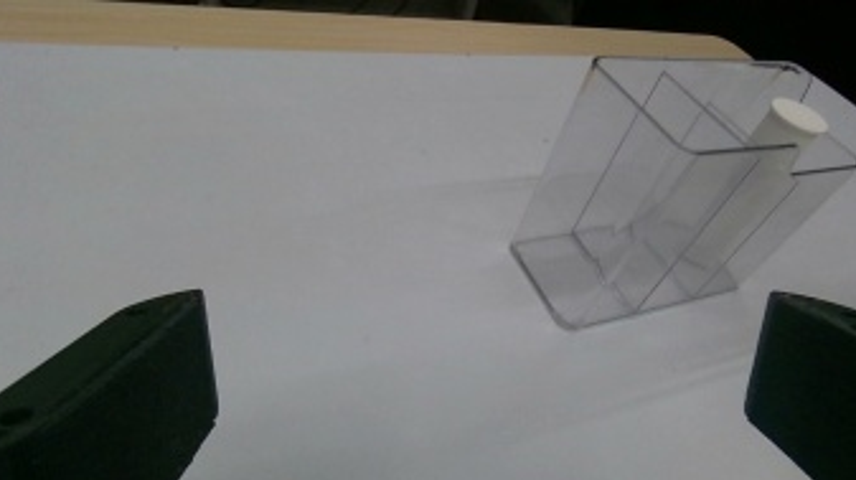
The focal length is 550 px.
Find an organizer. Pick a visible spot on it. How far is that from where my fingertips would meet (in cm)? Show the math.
Where the fingertips would meet: at (493, 315), depth: about 11.2 cm
Organizer: at (671, 199), depth: about 19.8 cm
Ahead = object depth - fingertip depth = 19.8 - 11.2 = 8.6 cm
Right of the fingertips: about 7.2 cm
Down from the fingertips: about -4.0 cm
Straight-line distance = sqrt(ahead^2 + right^2 + down^2) = sqrt(8.6^2 + 7.2^2 + (-4.0)^2) = 11.9 cm
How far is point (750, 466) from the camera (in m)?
0.233
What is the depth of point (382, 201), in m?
0.285
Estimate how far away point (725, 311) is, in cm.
29.5
